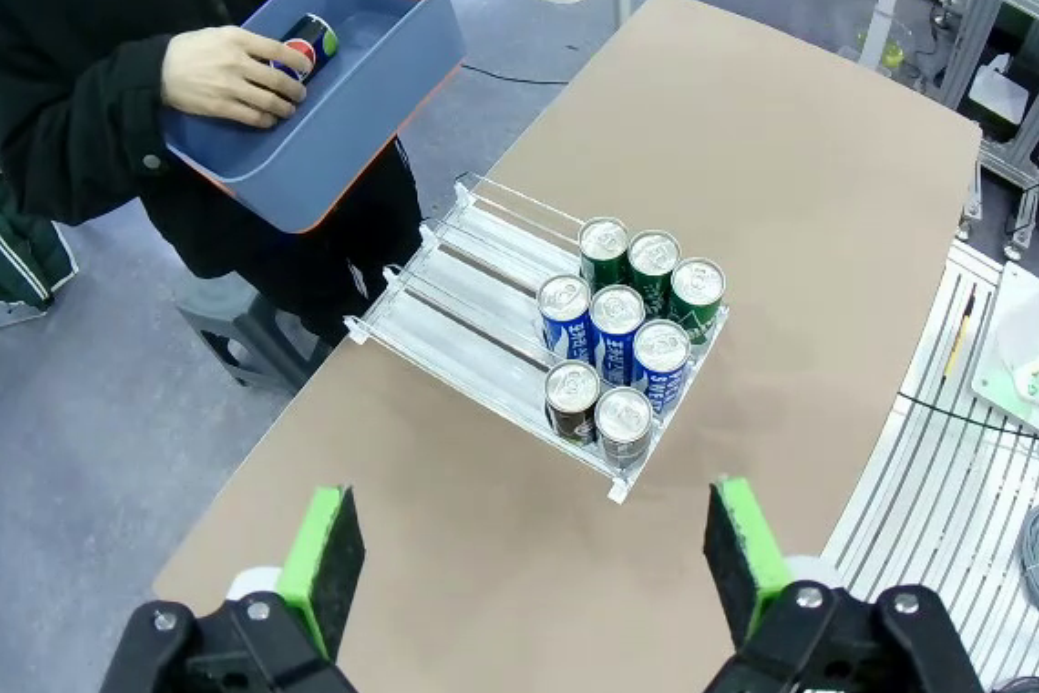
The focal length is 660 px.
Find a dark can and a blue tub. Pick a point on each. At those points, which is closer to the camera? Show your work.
Dark can: at (571, 385), depth ≈ 59.2 cm
Blue tub: at (290, 168), depth ≈ 51.5 cm
Comparison: 51.5 < 59.2
Closer to the camera: blue tub
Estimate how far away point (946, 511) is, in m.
0.709
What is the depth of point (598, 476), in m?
0.670
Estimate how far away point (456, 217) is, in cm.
84.5
